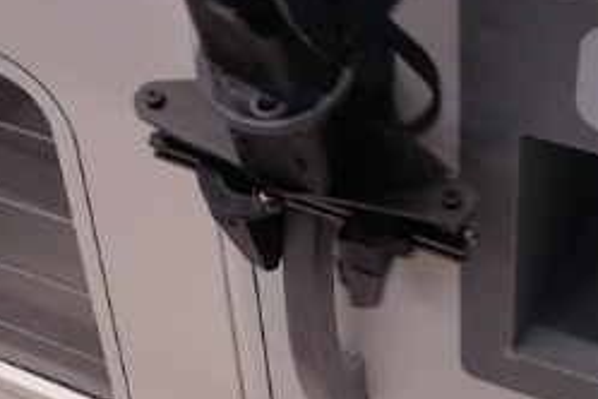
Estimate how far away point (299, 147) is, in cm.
37.7
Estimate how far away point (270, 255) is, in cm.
46.3
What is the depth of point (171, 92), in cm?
41.6
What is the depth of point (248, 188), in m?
0.42
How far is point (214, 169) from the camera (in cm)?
42.2
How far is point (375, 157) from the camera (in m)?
0.40
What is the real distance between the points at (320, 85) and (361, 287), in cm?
9.4
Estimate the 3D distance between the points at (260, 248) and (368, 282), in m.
0.04
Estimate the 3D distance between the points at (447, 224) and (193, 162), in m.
0.09
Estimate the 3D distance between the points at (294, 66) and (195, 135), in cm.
7.4
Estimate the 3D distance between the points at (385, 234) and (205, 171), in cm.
5.7
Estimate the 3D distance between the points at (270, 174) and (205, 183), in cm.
2.9
